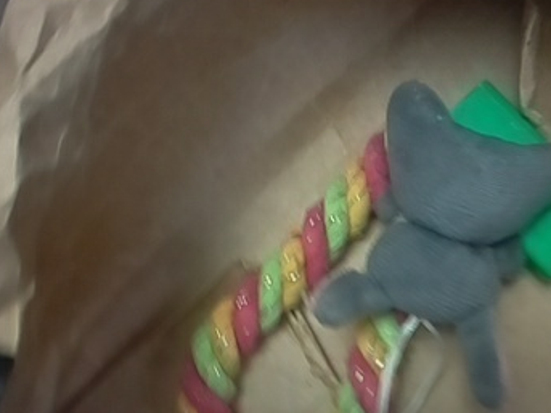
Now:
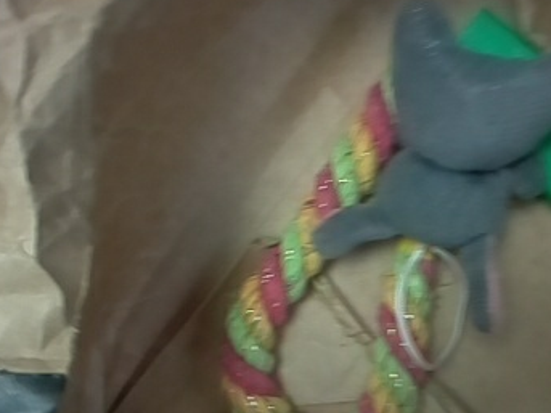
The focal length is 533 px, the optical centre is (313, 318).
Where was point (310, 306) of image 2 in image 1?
[281, 339]
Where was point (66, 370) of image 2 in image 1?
[14, 352]
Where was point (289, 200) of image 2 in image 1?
[277, 229]
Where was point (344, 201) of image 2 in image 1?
[331, 240]
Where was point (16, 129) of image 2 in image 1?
[18, 96]
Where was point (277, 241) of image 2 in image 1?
[257, 268]
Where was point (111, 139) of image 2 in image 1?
[110, 136]
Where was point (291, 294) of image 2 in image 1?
[263, 324]
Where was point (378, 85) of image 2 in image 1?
[380, 135]
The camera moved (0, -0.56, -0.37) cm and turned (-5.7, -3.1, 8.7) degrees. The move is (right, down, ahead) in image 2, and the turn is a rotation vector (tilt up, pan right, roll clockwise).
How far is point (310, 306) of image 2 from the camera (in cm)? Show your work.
Same point in image 1: (281, 339)
Lens distortion: small
Corrected for the turn = (281, 339) rotated by (5.7, 3.1, -8.7) degrees = (309, 289)
Parallax in y = 289 - 306 = -17 px
Pixels from centre = 289 - 318 = -29 px
Depth = (focal length · move down - pixels from centre · move ahead) / parallax = (533 · (-0.56) - (-29) · (-0.37)) / (-17) = (-298.48 - 10.73) / (-17) = -309.21 / (-17) = 18.2 cm
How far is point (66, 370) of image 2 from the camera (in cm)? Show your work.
Same point in image 1: (14, 352)
Lens distortion: too large to triangulate
Depth ≈ 9.8 cm
